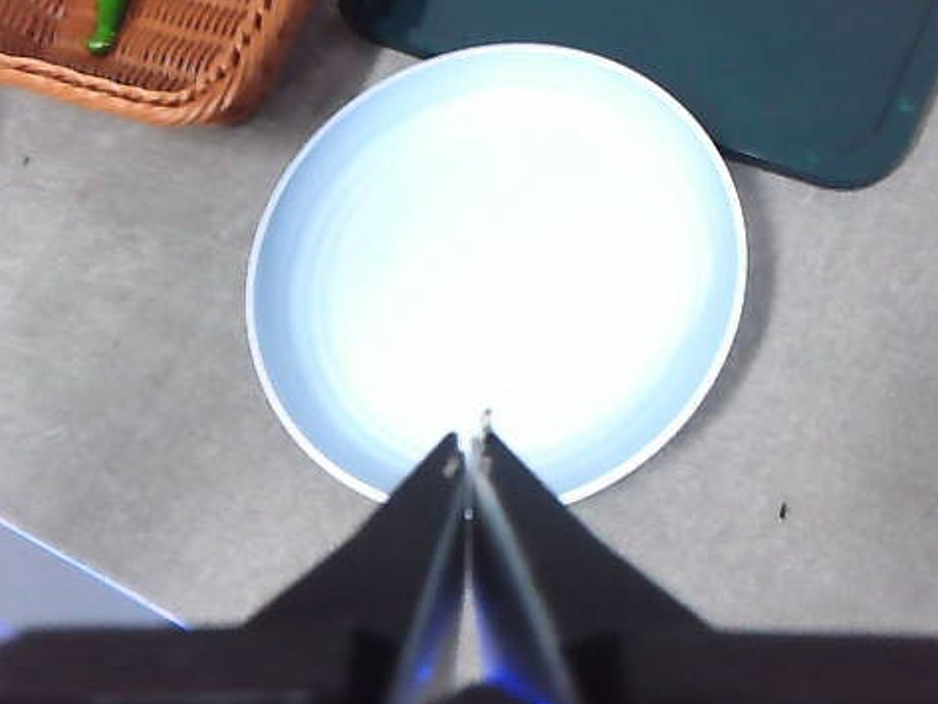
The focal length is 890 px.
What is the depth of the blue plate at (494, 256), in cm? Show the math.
True span ≈ 19.8 cm
Opposite edges: (248, 271), (746, 276)
Span in pixels = √((746 − 248)² + (276 − 271)²) = 498 px
Depth = focal length × true span ÷ span in pixels = 890 × 19.8 ÷ 498 = 35.4 cm
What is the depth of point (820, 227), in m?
0.349
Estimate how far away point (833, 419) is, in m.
0.322
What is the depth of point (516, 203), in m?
0.383
